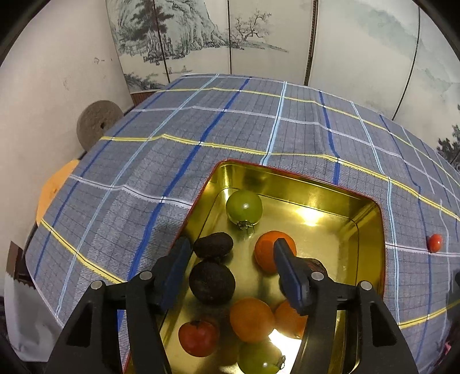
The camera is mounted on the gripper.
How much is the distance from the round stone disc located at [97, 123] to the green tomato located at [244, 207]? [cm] 151 cm
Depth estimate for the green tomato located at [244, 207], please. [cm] 16 cm
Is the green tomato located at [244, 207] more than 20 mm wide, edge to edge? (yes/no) yes
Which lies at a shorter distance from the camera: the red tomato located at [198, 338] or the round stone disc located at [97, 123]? the red tomato
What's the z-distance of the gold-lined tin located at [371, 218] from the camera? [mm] 143 mm
